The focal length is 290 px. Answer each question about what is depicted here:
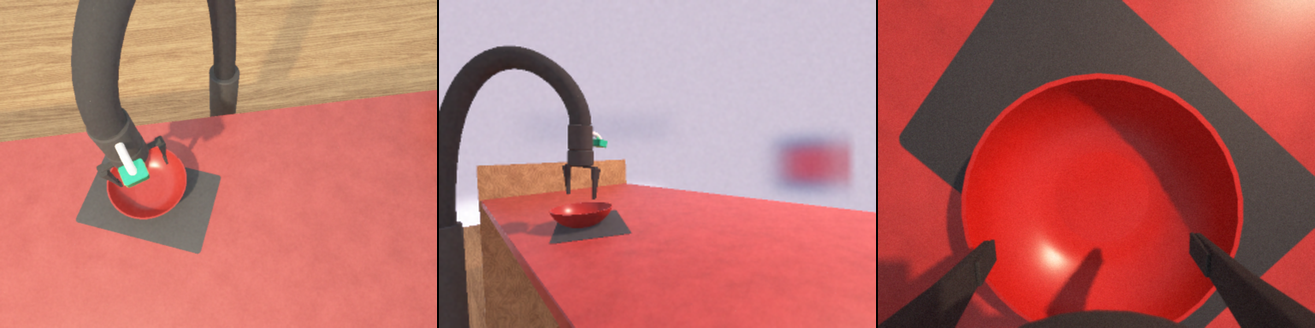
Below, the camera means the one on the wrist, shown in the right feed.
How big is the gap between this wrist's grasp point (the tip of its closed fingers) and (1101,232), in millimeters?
86

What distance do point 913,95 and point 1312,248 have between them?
0.35 metres

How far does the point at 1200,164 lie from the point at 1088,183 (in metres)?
0.09

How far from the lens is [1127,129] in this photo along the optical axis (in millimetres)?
221

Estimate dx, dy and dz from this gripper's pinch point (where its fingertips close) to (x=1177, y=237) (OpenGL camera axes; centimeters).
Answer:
(6.5, -1.2, -6.9)

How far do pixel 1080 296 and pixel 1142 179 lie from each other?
4.08 inches

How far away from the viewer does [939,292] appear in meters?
0.11

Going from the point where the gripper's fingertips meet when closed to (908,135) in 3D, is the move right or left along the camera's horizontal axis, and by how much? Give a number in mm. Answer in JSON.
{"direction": "left", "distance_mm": 155}

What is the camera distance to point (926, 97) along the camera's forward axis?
0.777 feet

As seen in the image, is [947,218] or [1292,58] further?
[947,218]

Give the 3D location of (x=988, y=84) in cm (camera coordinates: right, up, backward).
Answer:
(-8.6, 6.3, -23.2)

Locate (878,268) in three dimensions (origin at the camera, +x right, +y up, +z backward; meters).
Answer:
(-0.200, -0.096, -0.270)

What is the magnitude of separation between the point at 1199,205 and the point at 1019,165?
13.7 centimetres

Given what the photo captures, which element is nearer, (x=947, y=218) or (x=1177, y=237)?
(x=1177, y=237)

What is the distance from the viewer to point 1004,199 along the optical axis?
0.22 metres

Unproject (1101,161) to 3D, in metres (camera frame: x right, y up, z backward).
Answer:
(0.004, 0.002, -0.234)

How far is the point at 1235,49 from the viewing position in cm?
21.8

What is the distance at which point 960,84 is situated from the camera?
0.23 metres

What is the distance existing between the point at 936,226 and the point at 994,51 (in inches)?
6.26

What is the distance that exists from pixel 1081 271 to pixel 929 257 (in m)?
0.14

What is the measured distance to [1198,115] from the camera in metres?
0.18

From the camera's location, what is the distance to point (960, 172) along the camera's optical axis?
0.25 m

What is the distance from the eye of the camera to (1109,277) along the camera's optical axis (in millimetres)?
239
